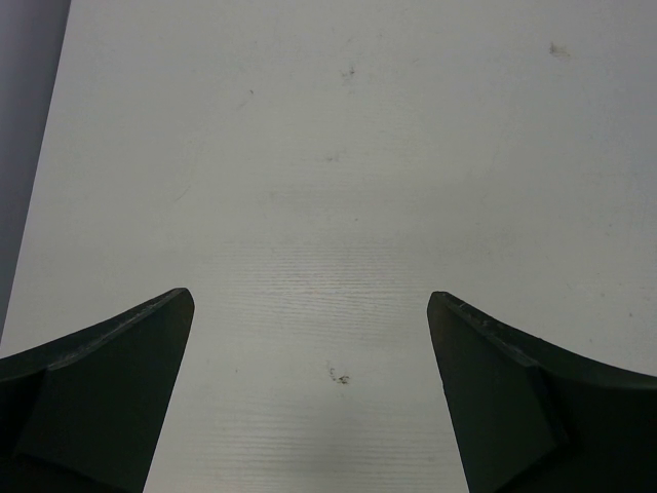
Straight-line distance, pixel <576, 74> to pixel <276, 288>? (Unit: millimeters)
326 mm.
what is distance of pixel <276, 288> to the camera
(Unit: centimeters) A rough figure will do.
33 cm.
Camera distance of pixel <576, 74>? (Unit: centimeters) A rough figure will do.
35 cm.
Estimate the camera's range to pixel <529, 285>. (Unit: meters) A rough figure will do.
0.32 m.
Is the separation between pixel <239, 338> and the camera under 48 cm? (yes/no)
Yes.
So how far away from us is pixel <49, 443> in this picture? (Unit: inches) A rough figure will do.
3 in.
